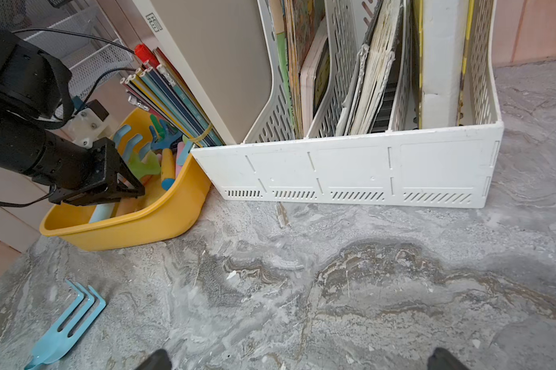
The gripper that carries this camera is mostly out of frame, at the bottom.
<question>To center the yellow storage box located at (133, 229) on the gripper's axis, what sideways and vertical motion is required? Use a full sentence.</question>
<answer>The sideways and vertical offset from the gripper's axis to the yellow storage box located at (133, 229) is 0.232m left and 0.092m down.</answer>
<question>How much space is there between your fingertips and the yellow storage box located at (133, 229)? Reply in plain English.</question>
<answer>Straight-line range from the fingertips to the yellow storage box located at (133, 229): 0.354m.</answer>
